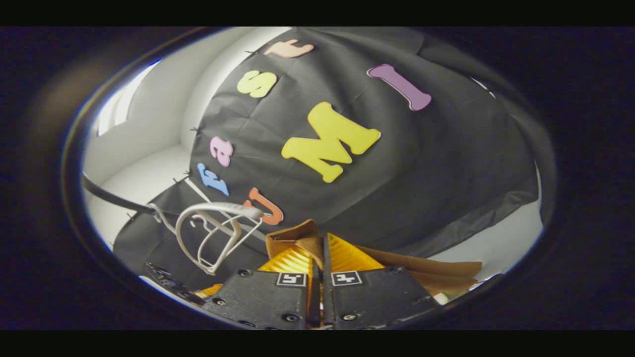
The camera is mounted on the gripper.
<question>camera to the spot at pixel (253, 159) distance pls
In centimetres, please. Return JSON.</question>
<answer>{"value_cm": 73.5}</answer>
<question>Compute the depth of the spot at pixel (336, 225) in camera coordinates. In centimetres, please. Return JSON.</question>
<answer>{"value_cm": 93.2}</answer>
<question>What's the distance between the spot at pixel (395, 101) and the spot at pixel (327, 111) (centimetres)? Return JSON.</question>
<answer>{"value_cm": 27.4}</answer>
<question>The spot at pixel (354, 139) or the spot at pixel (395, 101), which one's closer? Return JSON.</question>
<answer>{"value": "spot at pixel (395, 101)"}</answer>
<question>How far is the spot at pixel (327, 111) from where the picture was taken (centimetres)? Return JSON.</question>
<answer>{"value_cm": 50.0}</answer>
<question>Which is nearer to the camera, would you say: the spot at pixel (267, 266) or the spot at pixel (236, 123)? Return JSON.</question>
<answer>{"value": "spot at pixel (267, 266)"}</answer>
